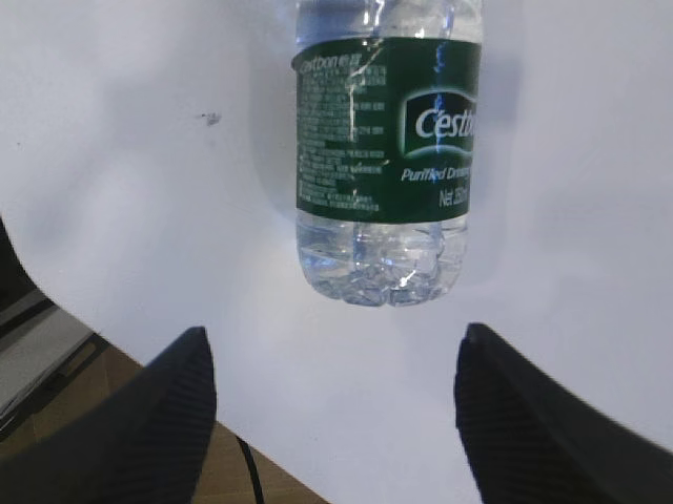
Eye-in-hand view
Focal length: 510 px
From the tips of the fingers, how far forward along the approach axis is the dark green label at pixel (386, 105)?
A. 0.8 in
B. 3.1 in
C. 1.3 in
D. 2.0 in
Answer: D. 2.0 in
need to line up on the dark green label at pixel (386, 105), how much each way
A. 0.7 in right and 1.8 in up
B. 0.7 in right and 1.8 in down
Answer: A. 0.7 in right and 1.8 in up
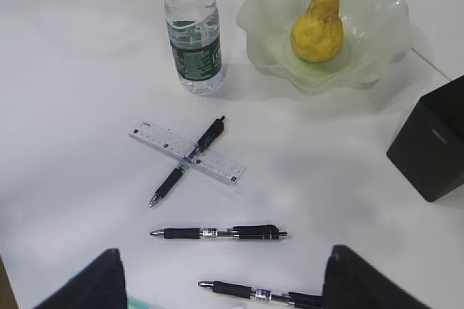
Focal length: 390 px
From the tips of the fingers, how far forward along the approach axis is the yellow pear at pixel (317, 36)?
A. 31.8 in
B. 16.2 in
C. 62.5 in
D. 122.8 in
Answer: B. 16.2 in
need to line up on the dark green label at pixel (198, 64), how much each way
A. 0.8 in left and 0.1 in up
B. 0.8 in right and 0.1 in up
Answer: A. 0.8 in left and 0.1 in up
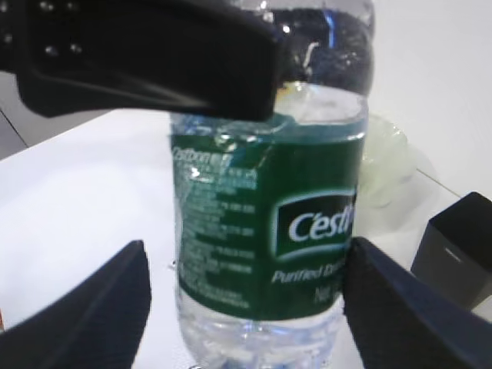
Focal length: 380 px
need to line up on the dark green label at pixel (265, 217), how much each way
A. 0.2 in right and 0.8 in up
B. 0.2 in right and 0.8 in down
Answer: A. 0.2 in right and 0.8 in up
